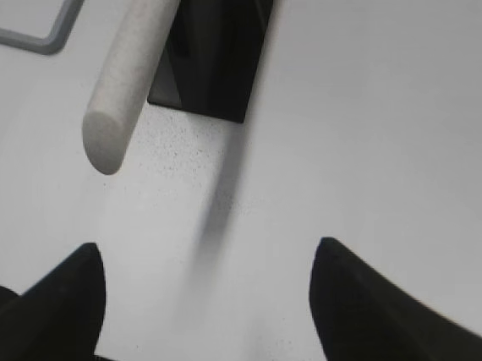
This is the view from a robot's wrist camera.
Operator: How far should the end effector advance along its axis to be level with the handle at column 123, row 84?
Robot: Roughly 6.9 cm
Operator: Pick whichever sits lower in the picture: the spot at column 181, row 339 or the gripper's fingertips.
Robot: The spot at column 181, row 339
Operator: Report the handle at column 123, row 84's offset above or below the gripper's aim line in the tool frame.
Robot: 4.2 cm up
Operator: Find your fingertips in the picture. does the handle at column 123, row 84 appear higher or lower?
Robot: Higher
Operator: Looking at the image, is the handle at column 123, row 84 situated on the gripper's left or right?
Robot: Left
